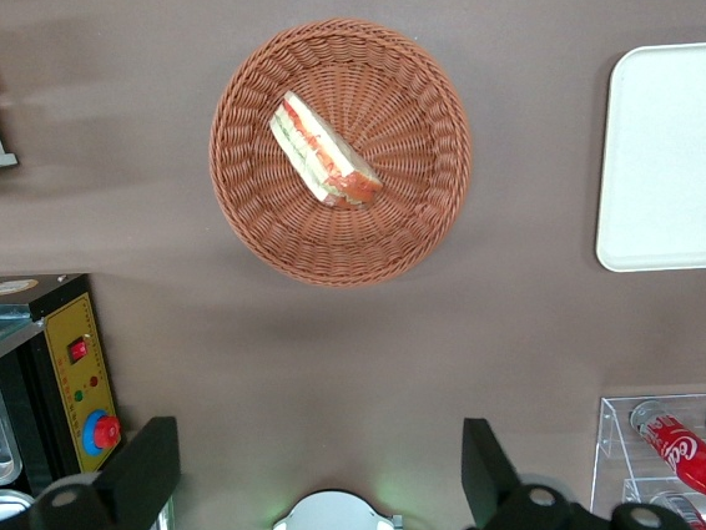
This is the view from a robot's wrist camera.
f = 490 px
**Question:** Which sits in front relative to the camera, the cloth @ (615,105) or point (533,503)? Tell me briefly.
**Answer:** This photo doesn't show any cloth.

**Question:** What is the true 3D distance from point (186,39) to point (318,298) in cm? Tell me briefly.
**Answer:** Roughly 35.1 cm in a straight line.

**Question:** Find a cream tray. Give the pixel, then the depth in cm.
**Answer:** (681,154), 57.6 cm

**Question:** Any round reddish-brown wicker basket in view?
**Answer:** yep

